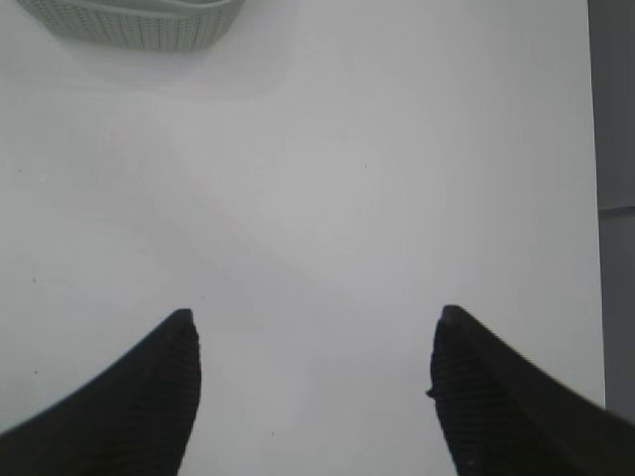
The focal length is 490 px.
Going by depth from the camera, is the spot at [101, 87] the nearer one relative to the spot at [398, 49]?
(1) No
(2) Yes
(2)
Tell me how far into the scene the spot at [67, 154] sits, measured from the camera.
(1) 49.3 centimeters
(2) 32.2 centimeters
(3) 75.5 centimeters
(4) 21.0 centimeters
(2)
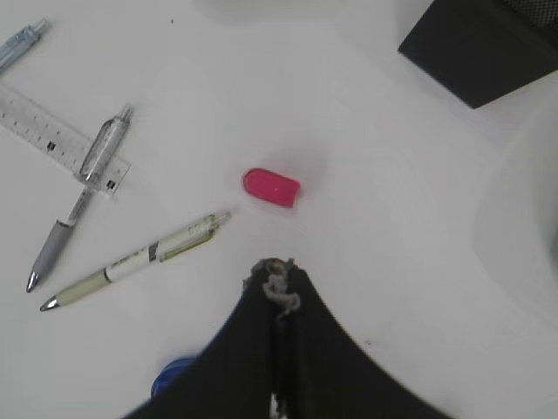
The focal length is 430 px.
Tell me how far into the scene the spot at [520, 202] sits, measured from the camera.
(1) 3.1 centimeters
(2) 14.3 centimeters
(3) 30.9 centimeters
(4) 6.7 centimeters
(3)
